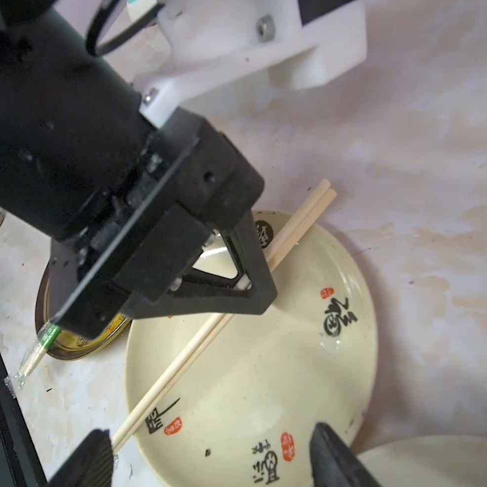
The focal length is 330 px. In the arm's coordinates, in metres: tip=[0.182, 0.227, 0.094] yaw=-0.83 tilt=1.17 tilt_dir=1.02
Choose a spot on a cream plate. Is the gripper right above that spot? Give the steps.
Cream plate: pixel (285, 372)
Going straight down, the gripper lands at: (297, 469)
Gap right in the image ≈ -0.003 m
Gap up in the image ≈ 0.042 m
Image right, in the arm's axes = (cos(yaw), sin(yaw)) = (cos(-0.83), sin(-0.83)) = (0.675, -0.738)
Image up, in the arm's axes = (-sin(yaw), cos(yaw)) = (0.738, 0.675)
Move = gap right · image right + gap up · image up = -0.003 · (0.675, -0.738) + 0.042 · (0.738, 0.675) = (0.029, 0.031) m
Goal = tip + move = (0.182, 0.227) + (0.029, 0.031) = (0.211, 0.258) m
Distance to move = √(0.029² + 0.031²) = 0.042 m
Lined up (within 0.02 m)? 0.042 ≥ 0.02, so no
